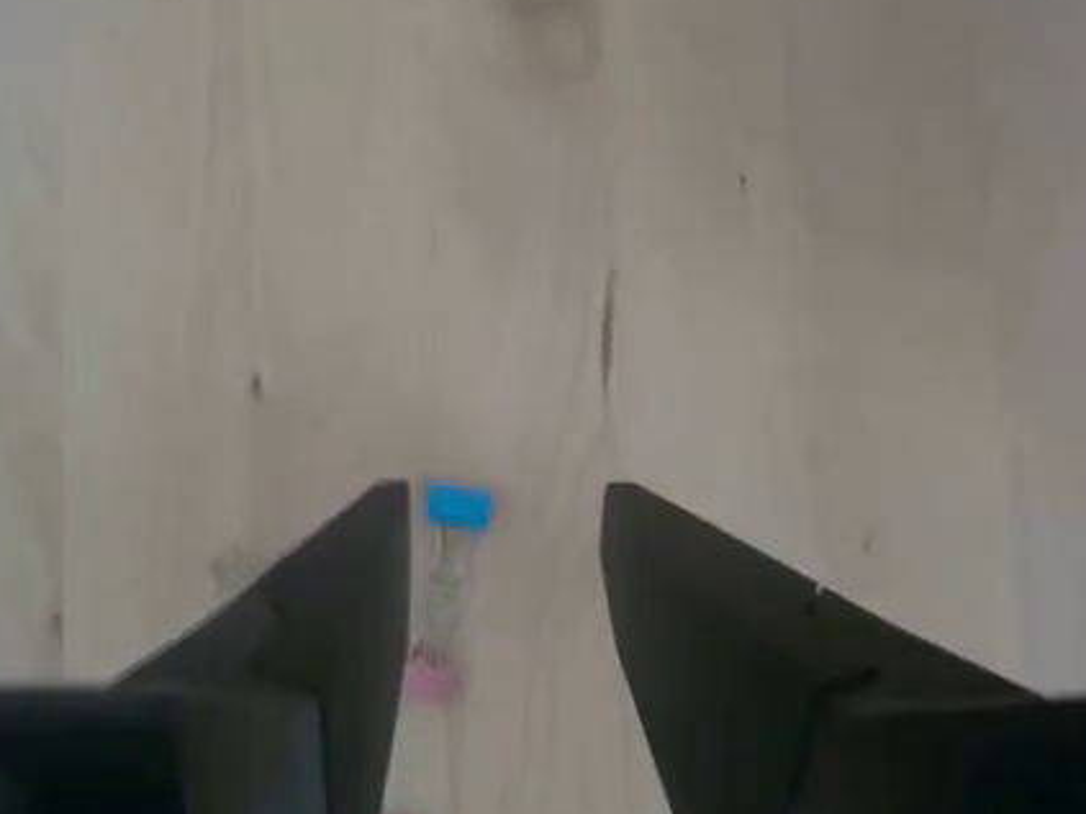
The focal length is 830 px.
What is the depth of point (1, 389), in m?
0.204
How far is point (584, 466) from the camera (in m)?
0.203
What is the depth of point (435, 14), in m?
0.214
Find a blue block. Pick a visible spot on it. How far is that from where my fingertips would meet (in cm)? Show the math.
Where the fingertips would meet: at (509, 548), depth ≈ 10.9 cm
Blue block: at (460, 504), depth ≈ 20.0 cm
Forward = object depth − fingertip depth = 20.0 − 10.9 = 9.1 cm
Right of the fingertips ≈ -0.3 cm
Down from the fingertips ≈ 0.5 cm
Straight-line distance = √(forward² + right² + down²) = √(9.1² + (-0.3)² + 0.5²) = 9.1 cm
